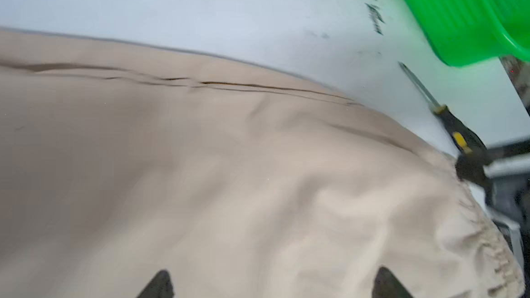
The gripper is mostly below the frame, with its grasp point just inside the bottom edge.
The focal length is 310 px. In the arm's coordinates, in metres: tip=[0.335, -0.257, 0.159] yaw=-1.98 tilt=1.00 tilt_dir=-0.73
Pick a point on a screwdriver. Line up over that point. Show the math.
Screwdriver: at (431, 105)
Spot straight below the gripper: (175, 276)
Offset right in the image ≈ 0.313 m
Offset up in the image ≈ 0.187 m
Image right, in the arm's axes = (cos(yaw), sin(yaw)) = (cos(-1.98), sin(-1.98)) = (-0.398, -0.917)
Image up, in the arm's axes = (-sin(yaw), cos(yaw)) = (0.917, -0.398)
Move = offset right · image right + offset up · image up = 0.313 · (-0.398, -0.917) + 0.187 · (0.917, -0.398) = (0.047, -0.361) m
New position = tip + move = (0.335, -0.257) + (0.047, -0.361) = (0.382, -0.618) m
Length of the move = √(0.047² + (-0.361)²) = 0.364 m
Already lined up (within 0.02 m)? 0.364 ≥ 0.02, so no
